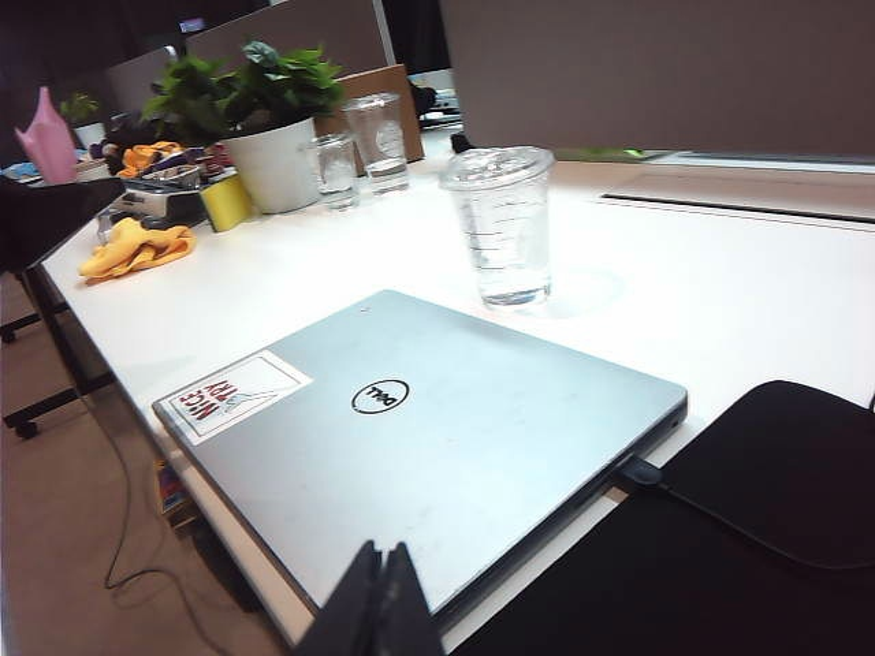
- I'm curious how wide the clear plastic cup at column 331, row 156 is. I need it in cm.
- 6.6 cm
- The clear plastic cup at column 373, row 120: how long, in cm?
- 14.9 cm
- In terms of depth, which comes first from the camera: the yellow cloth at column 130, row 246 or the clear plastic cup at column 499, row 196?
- the clear plastic cup
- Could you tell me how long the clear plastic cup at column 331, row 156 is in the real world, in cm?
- 11.3 cm
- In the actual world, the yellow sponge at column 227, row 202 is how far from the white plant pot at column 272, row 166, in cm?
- 10.5 cm
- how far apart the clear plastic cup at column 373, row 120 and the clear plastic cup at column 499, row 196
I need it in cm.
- 56.5 cm
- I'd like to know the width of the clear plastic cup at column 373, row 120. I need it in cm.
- 7.3 cm
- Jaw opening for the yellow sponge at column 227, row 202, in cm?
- 7.3 cm
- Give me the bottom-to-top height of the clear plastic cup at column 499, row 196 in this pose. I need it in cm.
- 12.7 cm
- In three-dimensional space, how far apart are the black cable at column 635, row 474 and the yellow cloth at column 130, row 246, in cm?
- 84.2 cm
